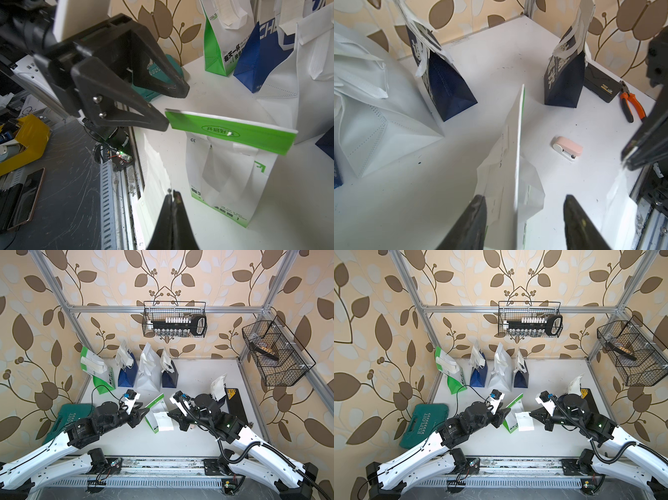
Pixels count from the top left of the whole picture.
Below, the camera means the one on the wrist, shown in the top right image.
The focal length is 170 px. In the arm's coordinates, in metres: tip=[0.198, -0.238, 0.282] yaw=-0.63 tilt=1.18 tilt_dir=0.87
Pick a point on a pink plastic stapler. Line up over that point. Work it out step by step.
Pink plastic stapler: pixel (567, 148)
Going straight down, the gripper lands at: (501, 243)
Offset right in the picture ≈ 0.139 m
Offset up in the picture ≈ 0.167 m
Picture right, in the arm's axes = (cos(yaw), sin(yaw)) = (cos(-0.63), sin(-0.63)) = (0.808, -0.589)
Picture up, in the arm's axes = (-sin(yaw), cos(yaw)) = (0.589, 0.808)
Move = offset right × picture right + offset up × picture up = 0.139 × (0.808, -0.589) + 0.167 × (0.589, 0.808) = (0.211, 0.053) m
Target = tip + move = (0.198, -0.238) + (0.211, 0.053) = (0.409, -0.185) m
Distance to move = √(0.211² + 0.053²) = 0.218 m
Lined up already (within 0.02 m)? 0.218 ≥ 0.02, so no
